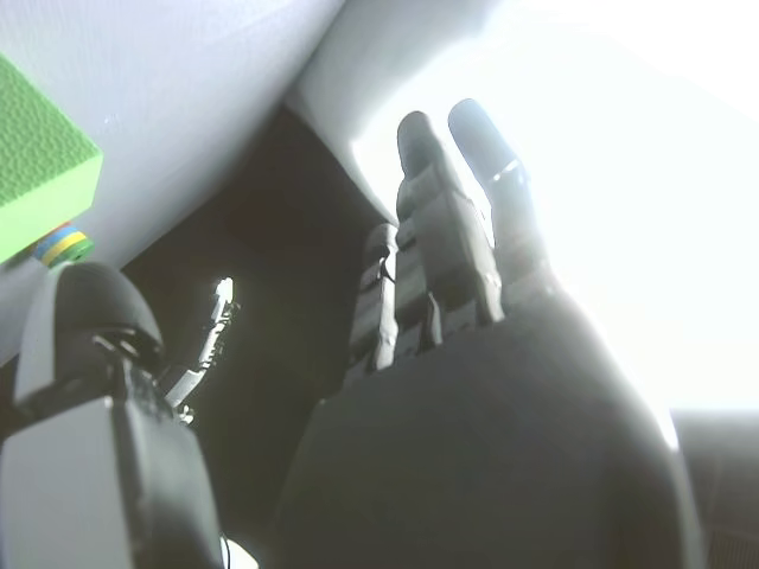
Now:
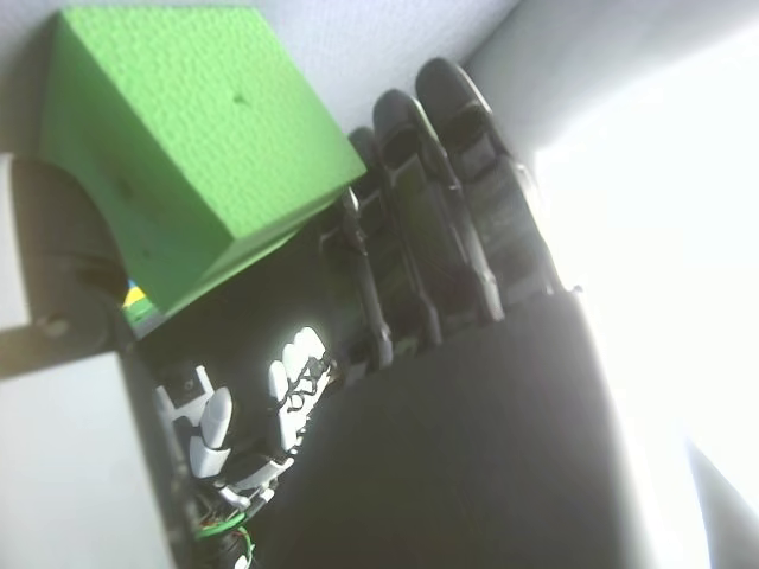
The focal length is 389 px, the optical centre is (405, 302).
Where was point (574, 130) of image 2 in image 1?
[369, 126]
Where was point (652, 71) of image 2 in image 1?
[399, 86]
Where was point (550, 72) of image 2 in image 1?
[346, 89]
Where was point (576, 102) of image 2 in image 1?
[366, 107]
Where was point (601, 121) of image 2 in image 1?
[382, 118]
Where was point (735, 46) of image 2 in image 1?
[434, 71]
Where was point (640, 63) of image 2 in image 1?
[392, 82]
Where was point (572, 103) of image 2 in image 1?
[363, 108]
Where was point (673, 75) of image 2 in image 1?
[410, 88]
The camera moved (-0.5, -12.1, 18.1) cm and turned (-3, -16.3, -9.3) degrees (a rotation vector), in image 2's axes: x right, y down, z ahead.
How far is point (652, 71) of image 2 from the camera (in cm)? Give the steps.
Match in image 1: (399, 86)
Lens distortion: small
With the camera's turn undone = (399, 86) rotated by (3, 16.3, 9.3) degrees = (554, 58)
Shift in x = 554 - 652 = -98 px
Pixels from centre = 554 - 405 = 149 px
Depth = (focal length * move right - pixels from centre * move ahead) / shift = (389 * (-0.5) - 149 * 18.1) / (-98) = (-194.5 - 2696.9) / (-98) = -2891.4 / (-98) = 29.5 cm
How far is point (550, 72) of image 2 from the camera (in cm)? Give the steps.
Match in image 1: (346, 89)
Lens distortion: small
With the camera's turn undone = (346, 89) rotated by (3, 16.3, 9.3) degrees = (495, 61)
Shift in x = 495 - 550 = -55 px
Pixels from centre = 495 - 405 = 90 px
Depth = (focal length * move right - pixels from centre * move ahead) / shift = (389 * (-0.5) - 90 * 18.1) / (-55) = (-194.5 - 1629) / (-55) = -1823.5 / (-55) = 33.2 cm
